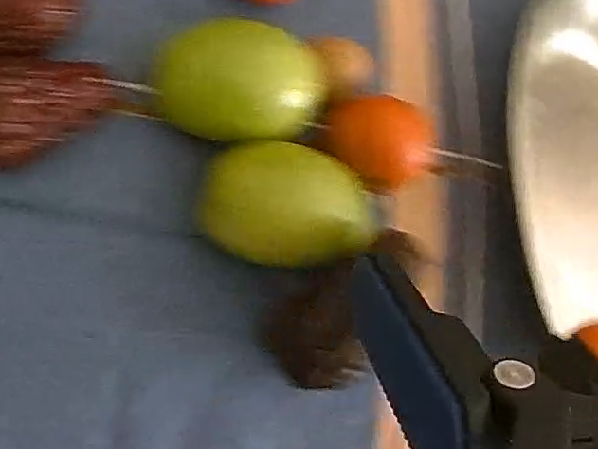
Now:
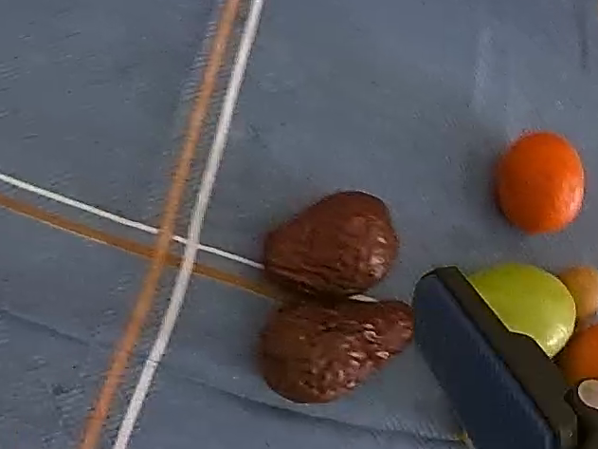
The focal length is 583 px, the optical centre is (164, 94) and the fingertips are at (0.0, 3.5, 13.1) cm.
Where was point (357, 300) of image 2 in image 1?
[39, 61]
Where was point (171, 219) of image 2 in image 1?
out of view
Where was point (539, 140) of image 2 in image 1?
out of view
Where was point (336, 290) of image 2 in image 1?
[11, 46]
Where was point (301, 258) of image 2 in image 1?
out of view
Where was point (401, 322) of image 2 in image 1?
[88, 80]
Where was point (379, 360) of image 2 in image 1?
[66, 119]
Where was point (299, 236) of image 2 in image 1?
out of view
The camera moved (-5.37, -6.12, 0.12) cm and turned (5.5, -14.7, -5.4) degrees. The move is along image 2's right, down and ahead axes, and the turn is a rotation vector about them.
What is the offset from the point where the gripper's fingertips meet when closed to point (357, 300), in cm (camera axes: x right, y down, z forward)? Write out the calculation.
Match in image 1: (39, 61)
Lens distortion: too large to triangulate
Estimated depth ≈ 17.1 cm
Right of the camera ≈ 6.2 cm
Down from the camera ≈ 6.6 cm
Offset = (right, down, depth) - fingertips = (6.2, 6.6, 17.1) - (0.0, 3.5, 13.1) = (6.2, 3.1, 4.0) cm
Is that point where the fingertips would close? no
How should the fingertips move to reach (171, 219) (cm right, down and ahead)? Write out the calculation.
Match in image 1: out of view, so can't triangulate
Estimated depth ≈ 19.2 cm
Right of the camera = (x - centre x) × depth / focal length = (171 - 164) × 19.2 / 583 = 0.2 cm
Down from the camera = (y - centre y) × depth / focal length = (219 - 94) × 19.2 / 583 = 4.1 cm
Offset = (right, down, depth) - fingertips = (0.2, 4.1, 19.2) - (0.0, 3.5, 13.1) = (0.2, 0.6, 6.1) cm
Is that point where the fingertips would close? no
